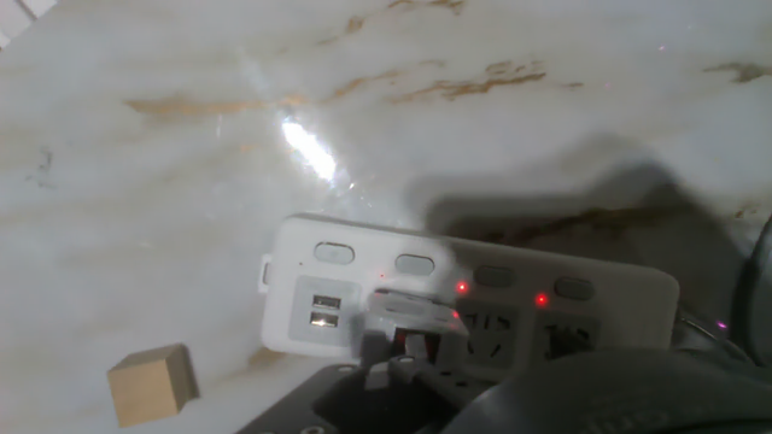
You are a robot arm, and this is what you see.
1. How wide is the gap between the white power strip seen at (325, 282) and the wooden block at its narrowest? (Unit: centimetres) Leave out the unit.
4.8
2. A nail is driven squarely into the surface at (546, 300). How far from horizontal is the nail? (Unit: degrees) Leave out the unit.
89
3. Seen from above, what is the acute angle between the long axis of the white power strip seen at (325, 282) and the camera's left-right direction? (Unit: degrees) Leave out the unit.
9
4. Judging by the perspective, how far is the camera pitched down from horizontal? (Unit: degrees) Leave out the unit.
86
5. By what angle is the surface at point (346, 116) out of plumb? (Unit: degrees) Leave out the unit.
90
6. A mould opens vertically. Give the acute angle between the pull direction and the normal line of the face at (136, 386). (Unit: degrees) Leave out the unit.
2
